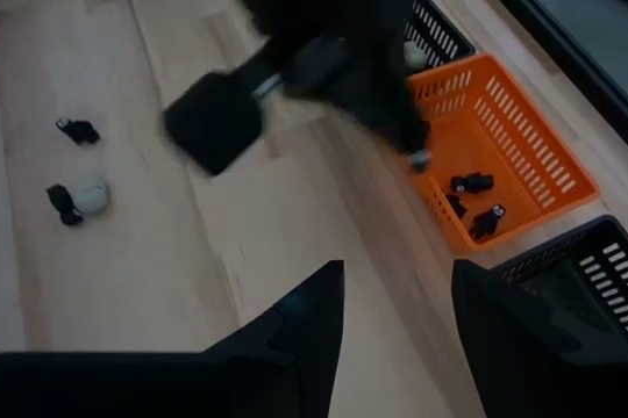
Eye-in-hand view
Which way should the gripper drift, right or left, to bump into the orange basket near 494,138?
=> right
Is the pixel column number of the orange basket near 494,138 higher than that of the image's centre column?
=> yes
